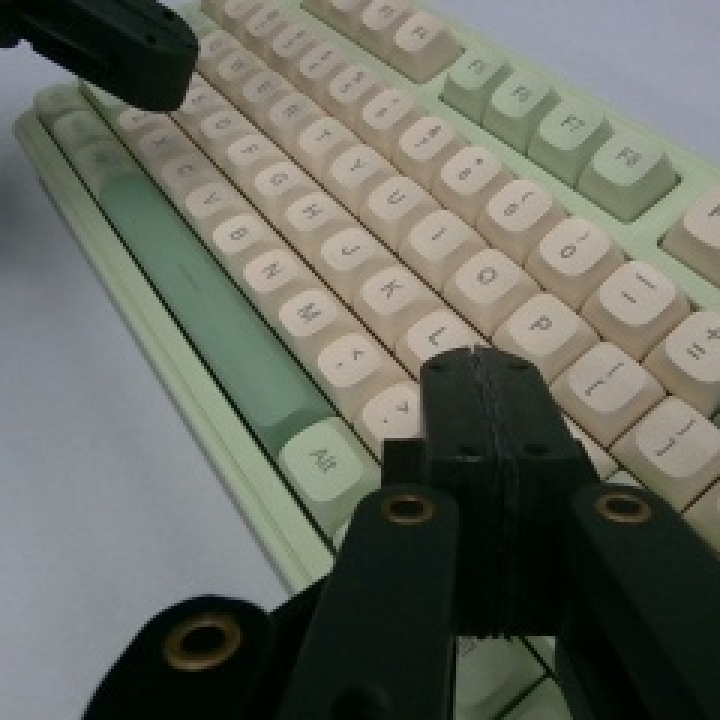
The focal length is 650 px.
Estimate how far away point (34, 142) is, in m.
0.236
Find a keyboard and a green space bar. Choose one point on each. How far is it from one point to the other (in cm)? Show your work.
Keyboard: at (391, 202), depth: about 17.5 cm
Green space bar: at (265, 382), depth: about 15.5 cm
Offset across the image: about 5.6 cm
Depth offset = 17.5 - 15.5 = 2.0 cm
Total distance = sqrt(offset across the image^2 + depth offset^2) = sqrt(5.6^2 + 2.0^2) = 5.9 cm
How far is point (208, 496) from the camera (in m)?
0.172
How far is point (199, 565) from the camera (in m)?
0.162
